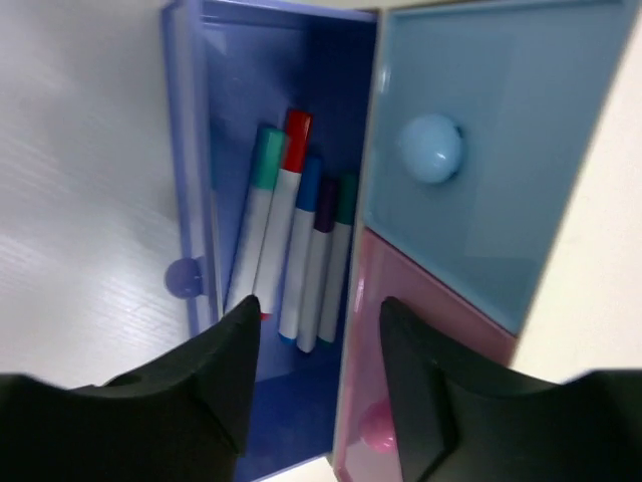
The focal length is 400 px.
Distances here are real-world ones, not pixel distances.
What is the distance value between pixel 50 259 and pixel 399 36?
0.594ft

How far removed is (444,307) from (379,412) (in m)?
0.065

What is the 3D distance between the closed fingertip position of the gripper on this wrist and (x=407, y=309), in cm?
3.6

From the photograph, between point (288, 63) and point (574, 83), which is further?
point (288, 63)

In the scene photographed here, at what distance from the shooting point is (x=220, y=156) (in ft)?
0.655

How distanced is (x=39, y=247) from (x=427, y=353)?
183 millimetres

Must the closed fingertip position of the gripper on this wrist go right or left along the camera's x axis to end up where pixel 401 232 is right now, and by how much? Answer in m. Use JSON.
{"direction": "right", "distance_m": 0.028}

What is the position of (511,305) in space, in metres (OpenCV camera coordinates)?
(0.046, 0.015, 0.098)

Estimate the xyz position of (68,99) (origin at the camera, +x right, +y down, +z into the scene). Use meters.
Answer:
(-0.108, -0.061, 0.163)

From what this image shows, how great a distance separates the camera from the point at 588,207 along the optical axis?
0.087 meters

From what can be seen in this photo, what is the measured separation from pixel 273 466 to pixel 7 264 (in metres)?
0.166

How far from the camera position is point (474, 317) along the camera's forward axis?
0.109m

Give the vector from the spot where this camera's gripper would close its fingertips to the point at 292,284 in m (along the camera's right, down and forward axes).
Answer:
(-0.019, 0.002, 0.095)

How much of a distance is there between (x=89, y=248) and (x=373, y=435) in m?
0.158

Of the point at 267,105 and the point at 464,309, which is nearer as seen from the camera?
the point at 464,309

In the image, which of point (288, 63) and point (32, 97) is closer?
point (32, 97)

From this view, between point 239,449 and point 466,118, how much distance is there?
107 millimetres

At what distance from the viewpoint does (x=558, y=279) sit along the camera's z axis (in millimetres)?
94

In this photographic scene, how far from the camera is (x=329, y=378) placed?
0.279m

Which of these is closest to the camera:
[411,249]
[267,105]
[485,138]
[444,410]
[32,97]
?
[444,410]

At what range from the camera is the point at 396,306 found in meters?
0.128

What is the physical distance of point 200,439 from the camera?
0.073 metres

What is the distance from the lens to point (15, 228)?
0.173 m

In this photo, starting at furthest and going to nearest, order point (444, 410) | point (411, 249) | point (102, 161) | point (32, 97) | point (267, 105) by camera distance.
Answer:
point (267, 105) → point (102, 161) → point (32, 97) → point (411, 249) → point (444, 410)

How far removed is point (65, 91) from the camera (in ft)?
0.529

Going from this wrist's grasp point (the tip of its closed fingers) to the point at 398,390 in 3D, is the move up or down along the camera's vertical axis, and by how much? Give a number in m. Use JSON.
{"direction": "down", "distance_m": 0.019}

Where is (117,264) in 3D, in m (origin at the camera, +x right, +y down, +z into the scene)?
(-0.108, 0.010, 0.200)
